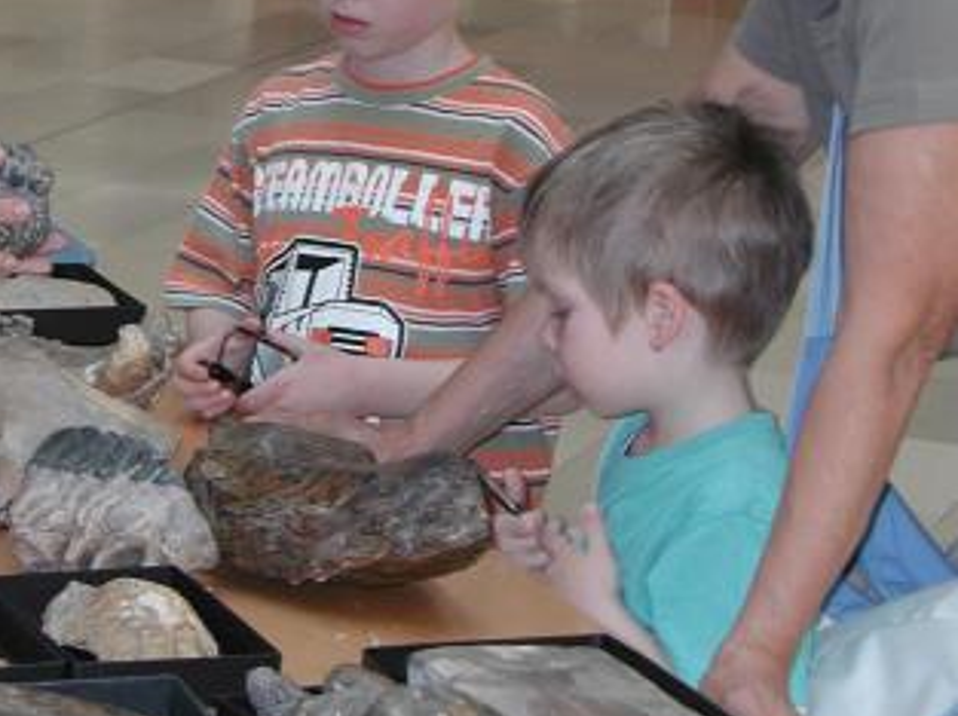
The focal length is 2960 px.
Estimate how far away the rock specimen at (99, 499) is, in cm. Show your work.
Edge pixels: (8, 528), (209, 529)
Physical span ≈ 18.1 cm
Span in pixels = √((209 − 8)² + (529 − 528)²) = 201 px
Distance from the camera = focal length × physical span ÷ span in pixels = 2960 × 18.1 ÷ 201 = 266.5 cm
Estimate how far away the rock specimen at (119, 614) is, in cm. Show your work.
Edge pixels: (42, 632), (207, 625)
Physical span ≈ 13.5 cm
Span in pixels = √((207 − 42)² + (632 − 625)²) = 165 px
Distance from the camera = focal length × physical span ÷ span in pixels = 2960 × 13.5 ÷ 165 = 242.2 cm
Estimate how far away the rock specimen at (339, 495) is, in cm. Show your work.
Edge pixels: (189, 489), (494, 539)
Physical span ≈ 27.8 cm
Span in pixels = √((494 − 189)² + (539 − 489)²) = 309 px
Distance from the camera = focal length × physical span ÷ span in pixels = 2960 × 27.8 ÷ 309 = 266.3 cm
